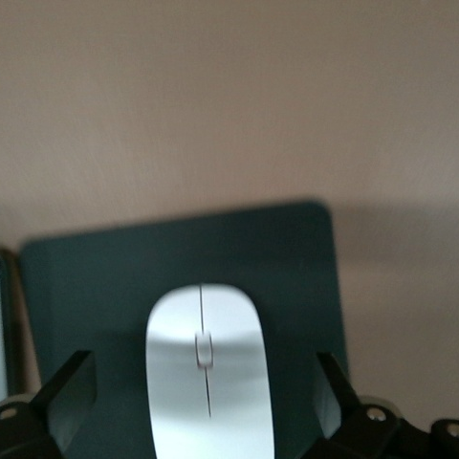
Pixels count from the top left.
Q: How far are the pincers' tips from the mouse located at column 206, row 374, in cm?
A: roughly 1.0 centimetres
